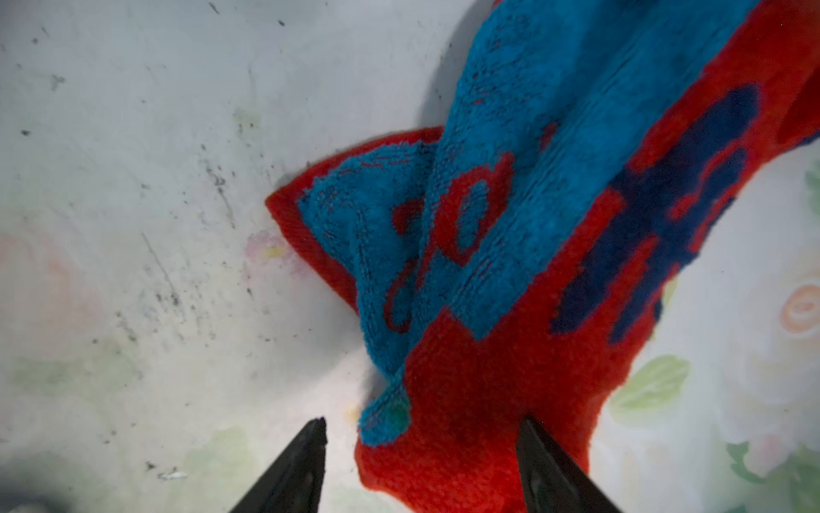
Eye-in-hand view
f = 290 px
* **Gripper-view vertical move to the cloth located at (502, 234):** Up
* **fingertip-to-cloth lateral offset:** Right 2.4 centimeters
* **distance camera to the cloth:** 8.2 centimeters
